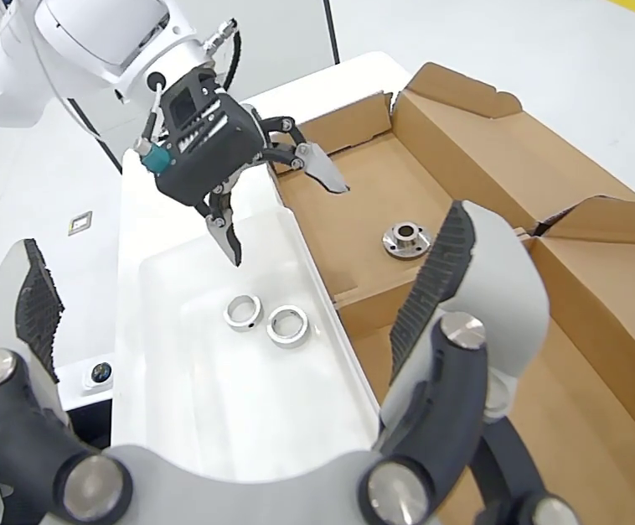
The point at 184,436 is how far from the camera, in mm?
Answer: Close to 438 mm.
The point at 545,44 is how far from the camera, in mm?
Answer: Close to 1871 mm.
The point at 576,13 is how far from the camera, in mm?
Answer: Close to 1953 mm.
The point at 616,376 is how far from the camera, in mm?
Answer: Close to 391 mm.
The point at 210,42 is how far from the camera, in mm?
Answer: Close to 294 mm.
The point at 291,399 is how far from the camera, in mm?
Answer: Close to 442 mm.
